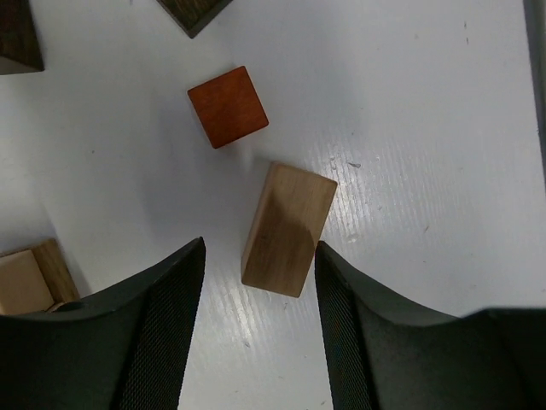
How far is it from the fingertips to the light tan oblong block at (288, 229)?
~16mm.
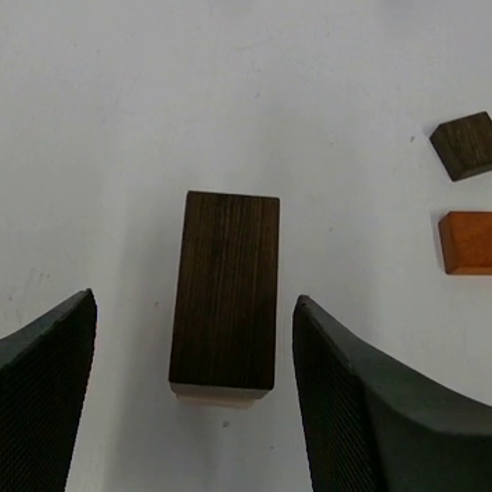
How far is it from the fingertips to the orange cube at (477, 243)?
~180mm.
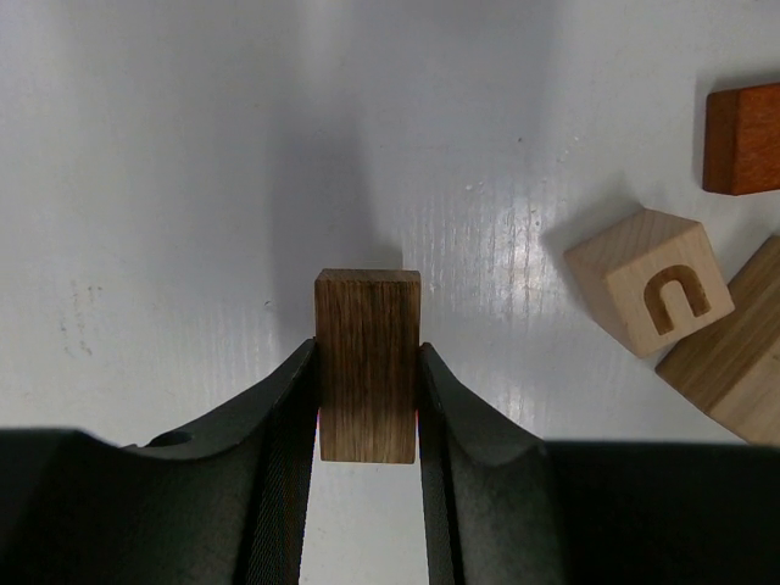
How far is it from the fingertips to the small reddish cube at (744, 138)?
~124mm.
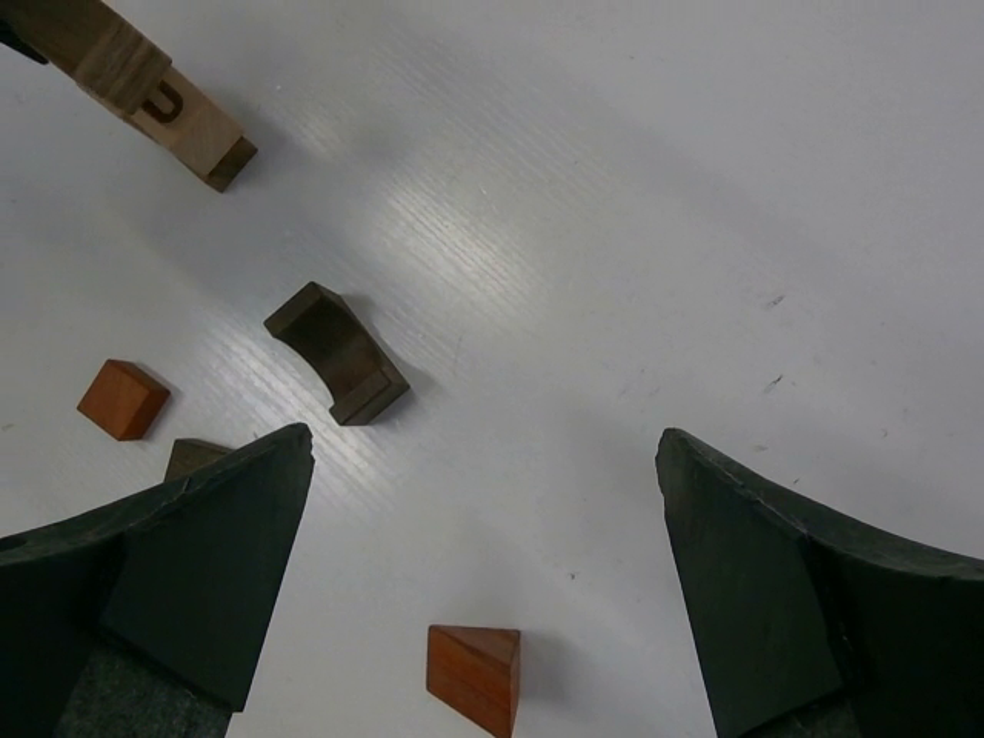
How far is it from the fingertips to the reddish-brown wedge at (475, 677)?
~142mm.
